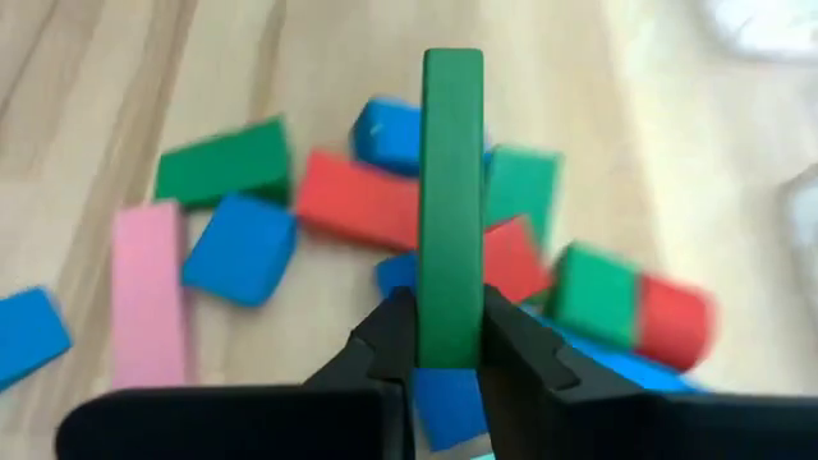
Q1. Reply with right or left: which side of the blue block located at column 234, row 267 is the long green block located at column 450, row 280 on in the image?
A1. right

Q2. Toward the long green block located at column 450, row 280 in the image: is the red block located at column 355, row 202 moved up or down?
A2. down

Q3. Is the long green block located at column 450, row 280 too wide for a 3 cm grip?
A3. No.

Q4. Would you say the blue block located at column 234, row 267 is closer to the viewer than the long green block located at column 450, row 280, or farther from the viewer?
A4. farther

